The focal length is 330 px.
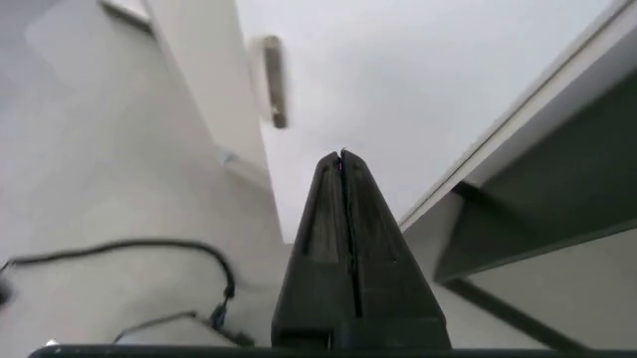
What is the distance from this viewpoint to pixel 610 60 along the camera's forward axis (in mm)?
582

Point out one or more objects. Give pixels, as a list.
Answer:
- cable [150, 243]

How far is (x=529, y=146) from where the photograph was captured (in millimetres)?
846

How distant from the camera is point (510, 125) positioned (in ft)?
1.337

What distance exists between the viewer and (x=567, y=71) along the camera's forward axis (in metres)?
0.330

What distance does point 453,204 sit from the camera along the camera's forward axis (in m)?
1.160

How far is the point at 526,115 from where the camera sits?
0.384 m

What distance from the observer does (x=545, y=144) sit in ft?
2.526

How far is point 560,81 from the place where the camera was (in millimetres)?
338
